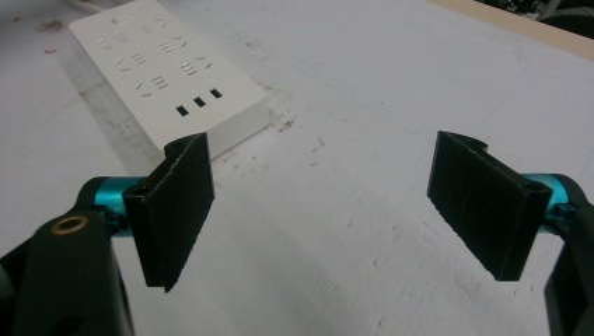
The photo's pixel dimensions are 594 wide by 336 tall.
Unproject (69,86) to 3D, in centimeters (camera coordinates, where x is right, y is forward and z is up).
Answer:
(-21.4, 28.5, 7.7)

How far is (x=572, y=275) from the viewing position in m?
0.063

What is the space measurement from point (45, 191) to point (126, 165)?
0.056m

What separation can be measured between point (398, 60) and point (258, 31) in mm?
153

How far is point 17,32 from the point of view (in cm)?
34.3

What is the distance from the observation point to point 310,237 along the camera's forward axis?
7.48 inches

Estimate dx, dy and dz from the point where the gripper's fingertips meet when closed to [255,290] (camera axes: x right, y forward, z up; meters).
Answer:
(-0.032, 0.059, -0.063)

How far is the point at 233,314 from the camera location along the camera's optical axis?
165mm

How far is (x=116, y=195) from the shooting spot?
80 millimetres

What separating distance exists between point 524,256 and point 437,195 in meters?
0.036

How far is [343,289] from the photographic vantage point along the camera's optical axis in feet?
0.561

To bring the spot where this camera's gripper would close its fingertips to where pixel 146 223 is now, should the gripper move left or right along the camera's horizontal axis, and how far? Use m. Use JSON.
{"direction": "left", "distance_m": 0.044}

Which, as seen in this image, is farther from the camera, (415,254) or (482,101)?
(482,101)

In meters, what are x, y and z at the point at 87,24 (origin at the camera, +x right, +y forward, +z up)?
(-0.203, 0.293, 0.139)

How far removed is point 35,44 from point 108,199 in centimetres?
36.9

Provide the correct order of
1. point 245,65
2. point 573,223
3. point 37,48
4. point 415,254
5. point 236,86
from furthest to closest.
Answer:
point 37,48, point 245,65, point 236,86, point 415,254, point 573,223

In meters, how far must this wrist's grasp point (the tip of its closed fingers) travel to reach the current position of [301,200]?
0.095

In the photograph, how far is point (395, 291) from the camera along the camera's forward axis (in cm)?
16.9

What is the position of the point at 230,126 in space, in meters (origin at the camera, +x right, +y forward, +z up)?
(-0.047, 0.218, 0.029)

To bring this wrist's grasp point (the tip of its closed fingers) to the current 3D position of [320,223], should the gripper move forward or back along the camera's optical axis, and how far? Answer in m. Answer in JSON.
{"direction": "forward", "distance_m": 0.083}

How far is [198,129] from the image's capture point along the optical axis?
206mm

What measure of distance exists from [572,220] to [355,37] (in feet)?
0.958

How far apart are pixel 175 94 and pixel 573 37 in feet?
1.401

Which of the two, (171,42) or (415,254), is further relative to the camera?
(171,42)

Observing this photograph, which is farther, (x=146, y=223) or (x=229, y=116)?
(x=229, y=116)

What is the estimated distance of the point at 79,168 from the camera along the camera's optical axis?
0.226 meters

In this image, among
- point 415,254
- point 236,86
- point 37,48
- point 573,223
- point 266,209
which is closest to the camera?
point 573,223
